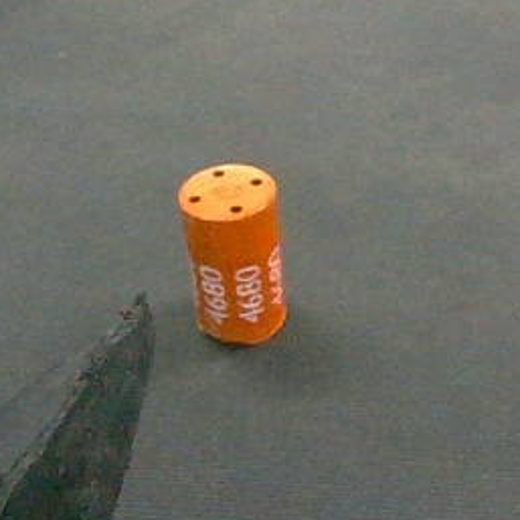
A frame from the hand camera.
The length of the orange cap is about 87 mm.
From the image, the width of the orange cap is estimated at 41 mm.
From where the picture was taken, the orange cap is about 371 mm away.
